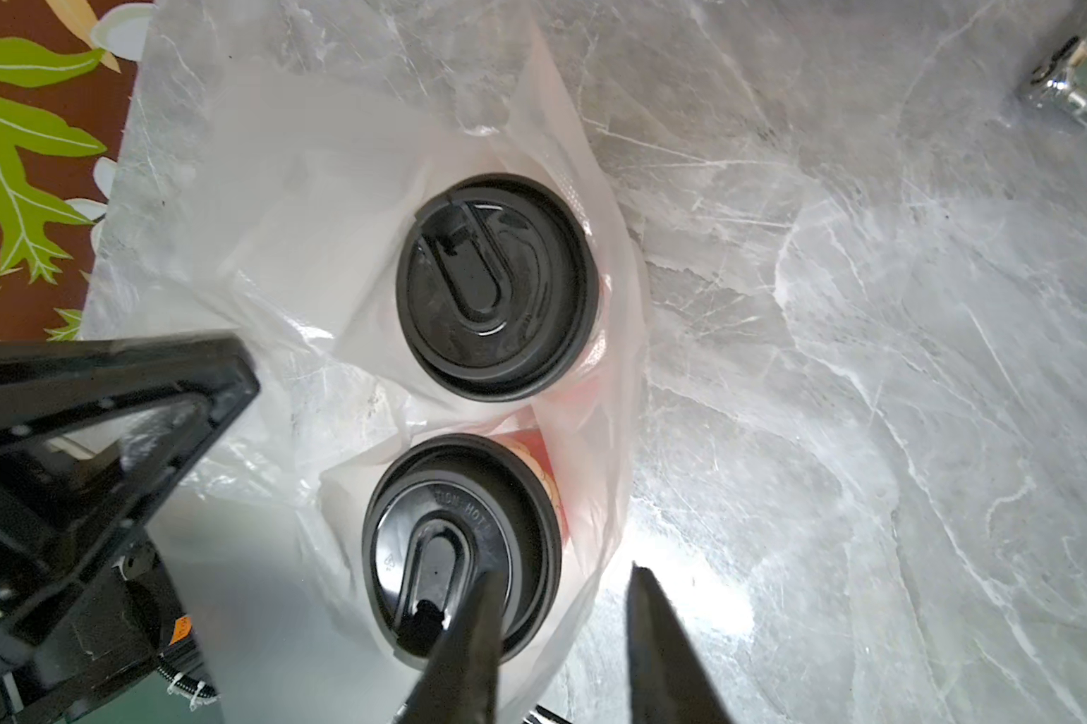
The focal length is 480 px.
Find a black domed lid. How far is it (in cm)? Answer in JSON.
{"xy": [494, 295], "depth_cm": 18.7}
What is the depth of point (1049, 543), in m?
0.28
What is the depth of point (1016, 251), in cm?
29.1
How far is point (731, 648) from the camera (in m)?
0.33
